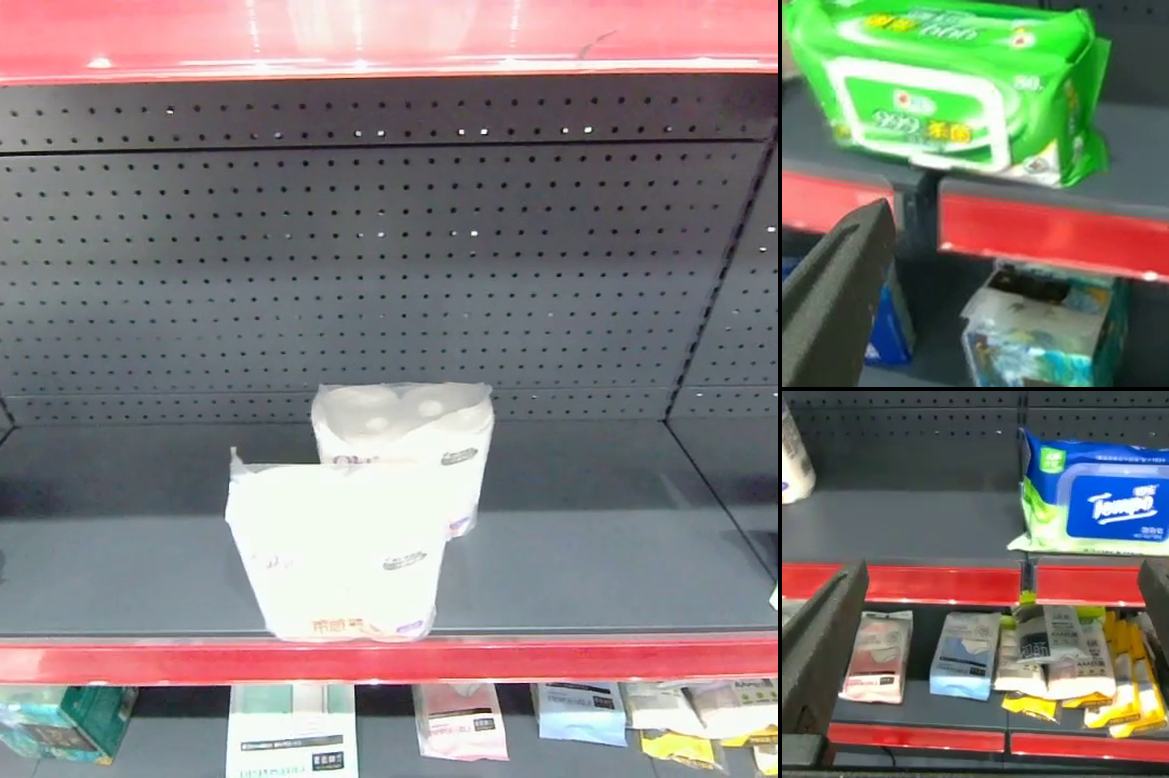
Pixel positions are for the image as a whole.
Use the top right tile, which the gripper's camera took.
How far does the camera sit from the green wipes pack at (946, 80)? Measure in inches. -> 14.3 inches
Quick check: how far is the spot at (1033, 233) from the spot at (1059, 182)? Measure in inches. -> 1.5 inches
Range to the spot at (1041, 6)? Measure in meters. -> 0.639 meters
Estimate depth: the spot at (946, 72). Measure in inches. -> 14.3 inches
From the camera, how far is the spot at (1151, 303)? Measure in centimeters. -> 80.9 centimeters
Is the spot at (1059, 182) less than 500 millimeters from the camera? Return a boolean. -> true
